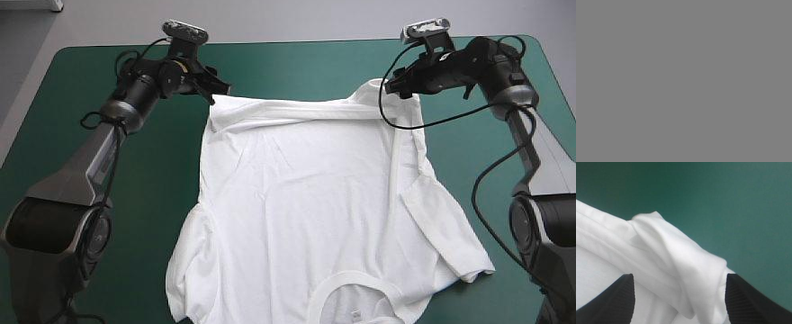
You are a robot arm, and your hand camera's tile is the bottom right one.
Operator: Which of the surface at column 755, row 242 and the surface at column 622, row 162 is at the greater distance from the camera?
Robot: The surface at column 622, row 162
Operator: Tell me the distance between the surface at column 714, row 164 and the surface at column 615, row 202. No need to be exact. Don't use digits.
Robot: Sixteen centimetres
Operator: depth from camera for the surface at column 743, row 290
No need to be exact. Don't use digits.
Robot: Ten centimetres
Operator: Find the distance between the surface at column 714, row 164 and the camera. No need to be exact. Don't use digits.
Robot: Twenty-nine centimetres
